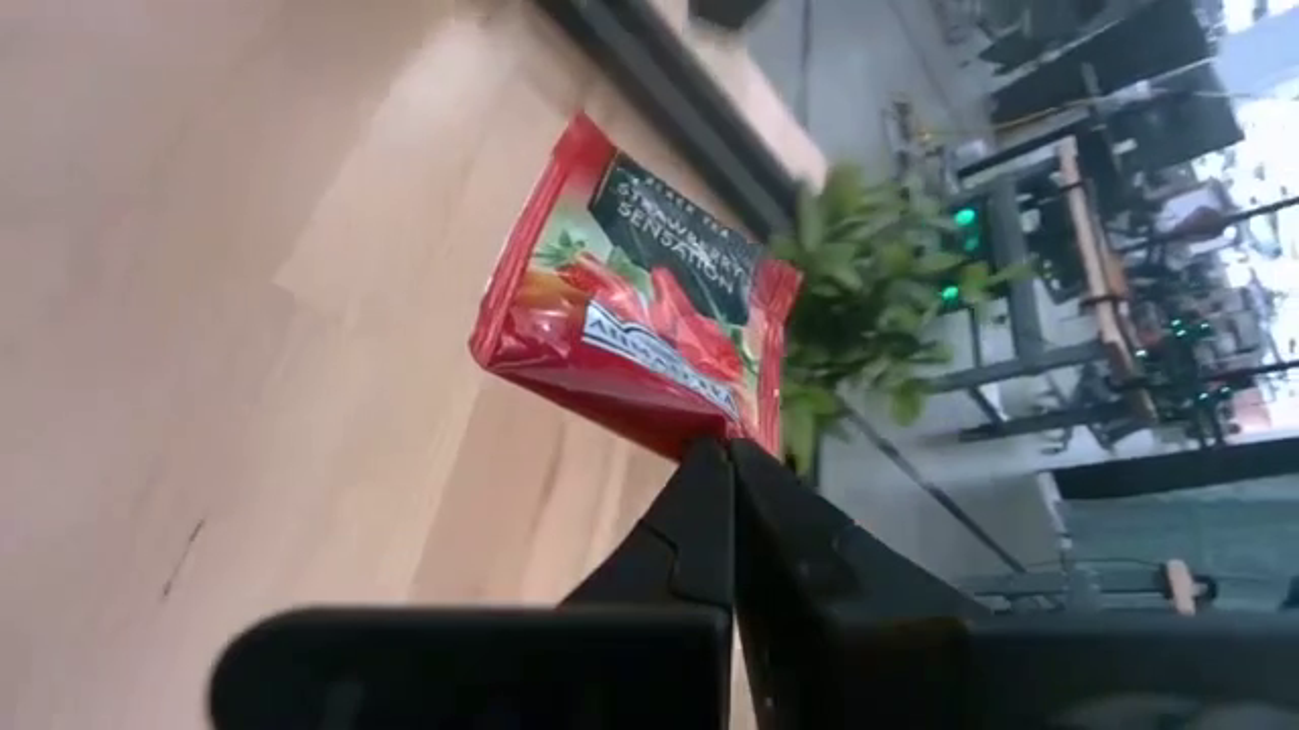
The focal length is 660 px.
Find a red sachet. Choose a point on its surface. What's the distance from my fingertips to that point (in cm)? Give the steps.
Where the fingertips would meet: at (713, 472), depth: about 10.9 cm
Red sachet: at (634, 311), depth: about 12.2 cm
Forward = object depth - fingertip depth = 12.2 - 10.9 = 1.3 cm
Right of the fingertips: about -1.3 cm
Down from the fingertips: about -2.8 cm
Total distance = sqrt(forward^2 + right^2 + down^2) = sqrt(1.3^2 + (-1.3)^2 + (-2.8)^2) = 3.3 cm
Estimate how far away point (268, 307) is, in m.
0.231
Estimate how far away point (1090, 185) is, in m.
3.106
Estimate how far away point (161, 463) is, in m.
0.197
